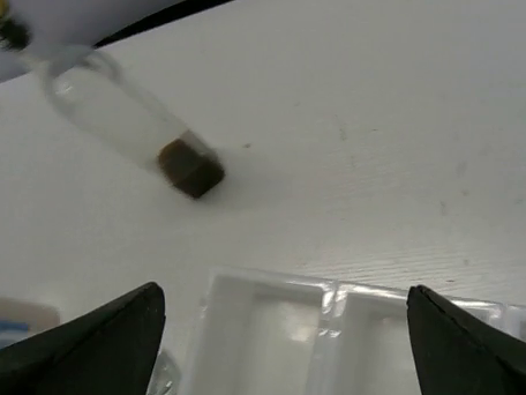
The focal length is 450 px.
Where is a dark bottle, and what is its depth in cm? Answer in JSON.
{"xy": [121, 120], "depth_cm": 37.9}
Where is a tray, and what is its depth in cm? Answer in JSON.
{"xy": [328, 306], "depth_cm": 35.2}
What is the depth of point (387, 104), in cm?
46.9
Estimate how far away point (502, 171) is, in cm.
40.9
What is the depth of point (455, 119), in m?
0.439
